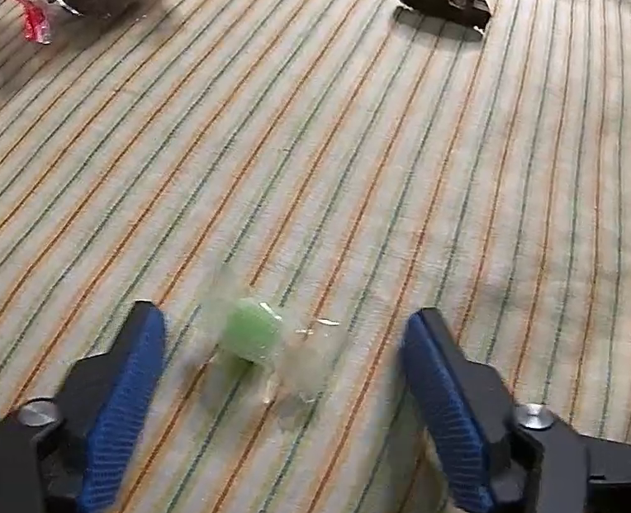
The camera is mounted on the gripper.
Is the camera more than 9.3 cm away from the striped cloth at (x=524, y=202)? Yes.
